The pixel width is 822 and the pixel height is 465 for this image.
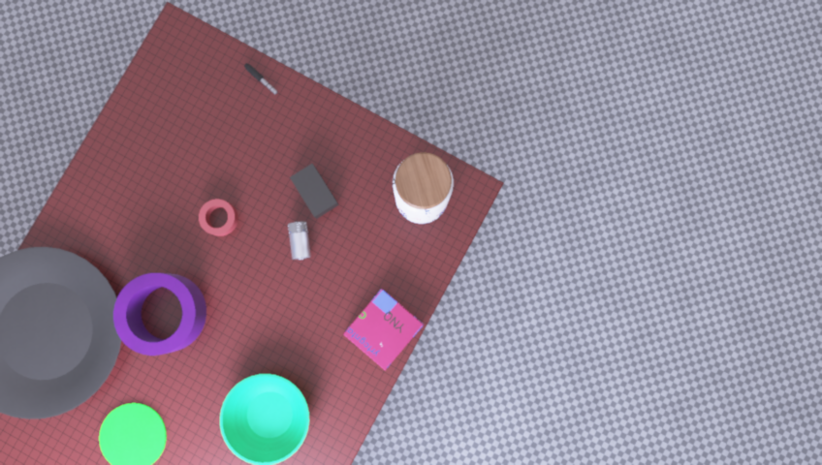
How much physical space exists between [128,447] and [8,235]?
906 millimetres

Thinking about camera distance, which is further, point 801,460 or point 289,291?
point 801,460

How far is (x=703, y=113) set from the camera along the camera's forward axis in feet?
5.10

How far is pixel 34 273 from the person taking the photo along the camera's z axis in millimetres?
908

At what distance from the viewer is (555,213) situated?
1535 millimetres

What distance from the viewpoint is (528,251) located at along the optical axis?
152.7 cm

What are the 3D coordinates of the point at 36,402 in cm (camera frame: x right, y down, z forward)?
(-51.6, 23.4, 88.7)

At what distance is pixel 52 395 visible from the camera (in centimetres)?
89.0

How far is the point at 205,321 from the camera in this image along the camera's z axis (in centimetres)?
90.8

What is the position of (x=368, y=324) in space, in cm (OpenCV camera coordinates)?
(-5.8, 12.6, 88.3)

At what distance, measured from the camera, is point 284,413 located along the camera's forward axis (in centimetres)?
89.5

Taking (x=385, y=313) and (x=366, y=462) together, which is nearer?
(x=385, y=313)

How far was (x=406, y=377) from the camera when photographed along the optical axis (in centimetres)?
150.3

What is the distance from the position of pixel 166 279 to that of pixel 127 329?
0.08 m

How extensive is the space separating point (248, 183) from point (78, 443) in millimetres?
431

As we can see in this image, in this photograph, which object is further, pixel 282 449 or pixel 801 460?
pixel 801 460

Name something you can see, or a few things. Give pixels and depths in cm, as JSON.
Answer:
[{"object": "coaster", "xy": [133, 435], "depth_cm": 89.3}]

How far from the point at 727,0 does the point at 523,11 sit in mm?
500
